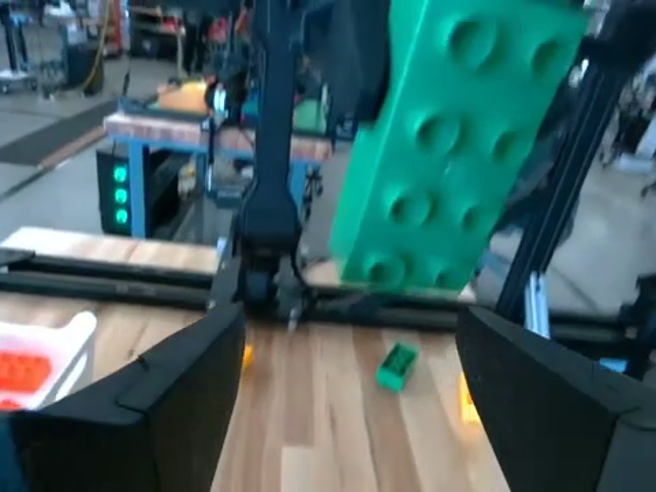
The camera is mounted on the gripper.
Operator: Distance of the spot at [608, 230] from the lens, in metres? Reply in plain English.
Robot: Close to 3.58 meters.
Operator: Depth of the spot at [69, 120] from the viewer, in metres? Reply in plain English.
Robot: Close to 4.33 meters.
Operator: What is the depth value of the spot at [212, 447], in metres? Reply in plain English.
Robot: The depth is 0.08 meters.
